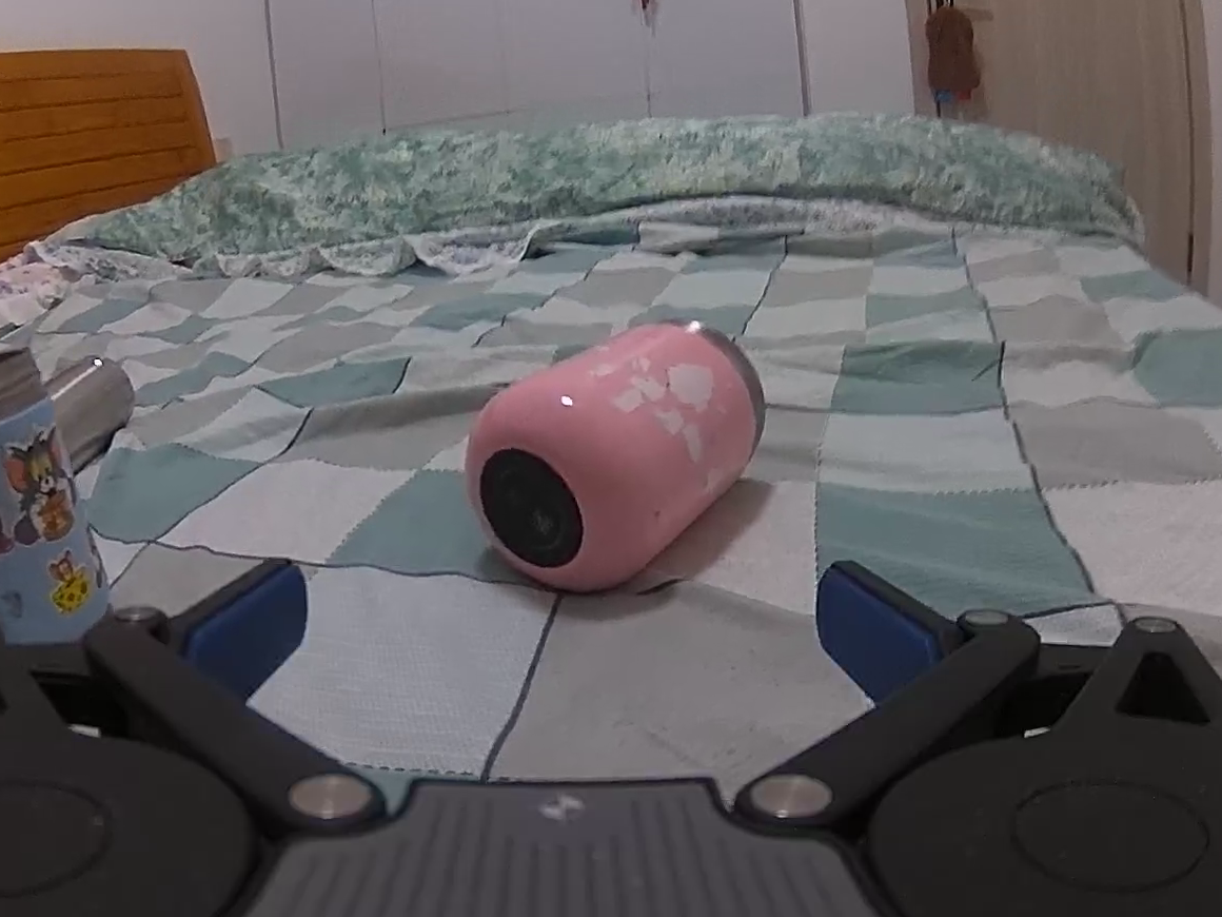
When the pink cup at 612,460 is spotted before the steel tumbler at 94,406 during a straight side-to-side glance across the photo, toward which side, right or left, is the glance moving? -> Left.
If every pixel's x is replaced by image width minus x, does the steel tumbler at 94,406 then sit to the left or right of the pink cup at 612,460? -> Right.
